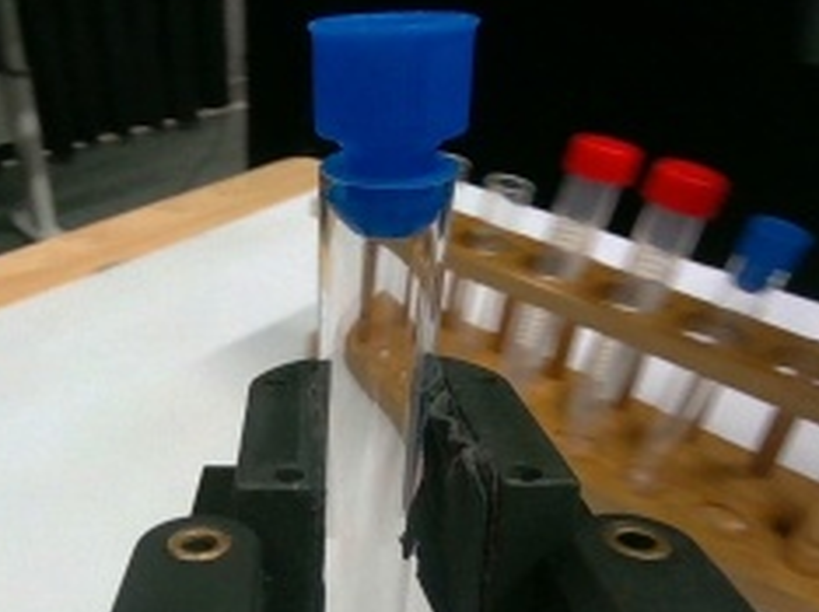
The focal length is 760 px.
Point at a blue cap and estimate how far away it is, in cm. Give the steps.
Position in the image: (771, 246)
Endpoints: (740, 242), (794, 269)
Span in pixels = √((794 - 740)² + (269 - 242)²) = 60 px
True span ≈ 1.7 cm
Distance from the camera = focal length · true span / span in pixels = 760 · 1.7 / 60 = 21.5 cm
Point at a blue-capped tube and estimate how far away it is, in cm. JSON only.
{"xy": [390, 57], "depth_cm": 5.8}
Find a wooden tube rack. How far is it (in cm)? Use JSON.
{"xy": [789, 529], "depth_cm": 27.8}
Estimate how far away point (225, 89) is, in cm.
260.0
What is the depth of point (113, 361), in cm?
37.8
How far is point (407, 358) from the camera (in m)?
0.075
